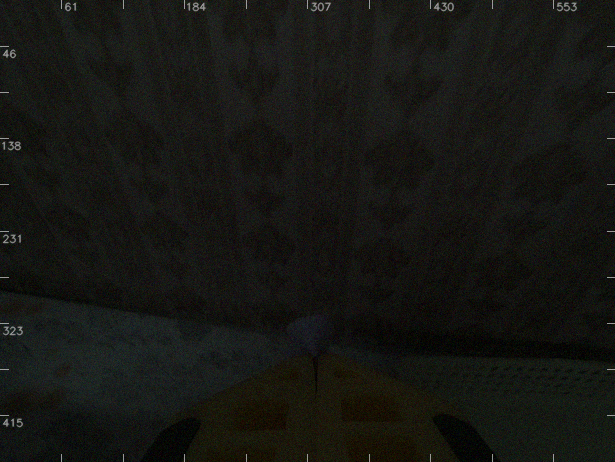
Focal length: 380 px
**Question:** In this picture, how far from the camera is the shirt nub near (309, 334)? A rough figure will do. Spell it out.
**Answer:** ten centimetres

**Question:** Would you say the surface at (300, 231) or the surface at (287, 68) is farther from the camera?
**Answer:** the surface at (300, 231)

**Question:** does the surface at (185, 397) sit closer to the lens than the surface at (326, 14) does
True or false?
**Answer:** false

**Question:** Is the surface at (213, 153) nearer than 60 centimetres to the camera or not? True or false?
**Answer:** true

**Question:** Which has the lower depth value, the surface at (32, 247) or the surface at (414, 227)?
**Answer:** the surface at (414, 227)

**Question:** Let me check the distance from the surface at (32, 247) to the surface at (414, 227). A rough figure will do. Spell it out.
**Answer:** fifty-five centimetres

